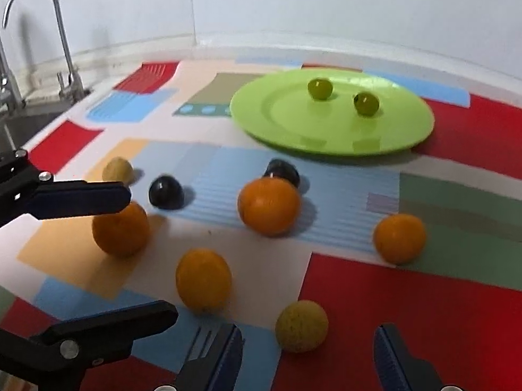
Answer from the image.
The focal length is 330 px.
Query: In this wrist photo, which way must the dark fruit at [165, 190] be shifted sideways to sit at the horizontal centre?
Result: right
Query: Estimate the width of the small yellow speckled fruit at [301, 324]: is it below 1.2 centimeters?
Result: no
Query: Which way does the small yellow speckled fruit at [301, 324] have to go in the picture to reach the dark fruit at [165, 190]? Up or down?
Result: up
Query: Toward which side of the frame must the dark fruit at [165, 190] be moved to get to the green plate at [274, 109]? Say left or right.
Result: right
